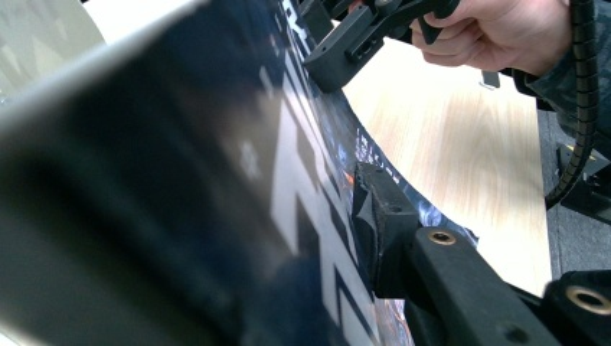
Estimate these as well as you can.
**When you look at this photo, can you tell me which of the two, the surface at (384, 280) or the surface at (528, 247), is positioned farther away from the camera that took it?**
surface at (528, 247)

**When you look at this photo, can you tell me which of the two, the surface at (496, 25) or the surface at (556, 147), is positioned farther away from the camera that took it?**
surface at (556, 147)

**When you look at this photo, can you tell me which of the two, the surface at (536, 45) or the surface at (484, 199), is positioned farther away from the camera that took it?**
surface at (484, 199)

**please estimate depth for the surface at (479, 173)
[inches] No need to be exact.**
13

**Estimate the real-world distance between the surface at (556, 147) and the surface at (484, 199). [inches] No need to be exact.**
48

